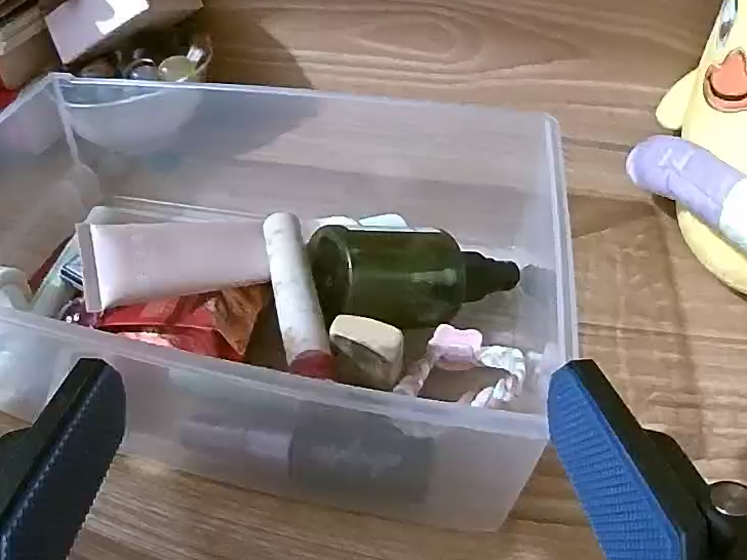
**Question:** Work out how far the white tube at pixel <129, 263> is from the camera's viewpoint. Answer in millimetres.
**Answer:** 227mm

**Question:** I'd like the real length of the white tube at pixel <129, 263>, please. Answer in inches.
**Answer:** 2.9in

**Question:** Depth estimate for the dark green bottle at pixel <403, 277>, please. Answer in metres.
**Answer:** 0.230m

